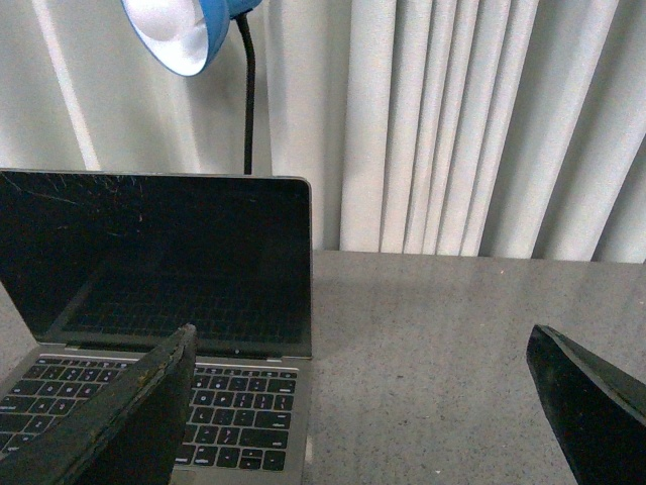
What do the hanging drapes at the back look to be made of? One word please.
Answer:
Fabric
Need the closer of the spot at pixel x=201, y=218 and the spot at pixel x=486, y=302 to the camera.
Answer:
The spot at pixel x=201, y=218 is the nearer one.
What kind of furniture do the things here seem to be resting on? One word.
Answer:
Table
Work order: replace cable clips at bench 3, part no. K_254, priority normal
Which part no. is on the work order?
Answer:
The part no. is K_254.
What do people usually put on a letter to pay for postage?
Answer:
A stamp
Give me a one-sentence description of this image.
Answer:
An open laptop with a dark screen sits on a speckled grey surface in front of pale curtains, with a blue and white lamp-like object above and dark gripper fingers at the lower edges.
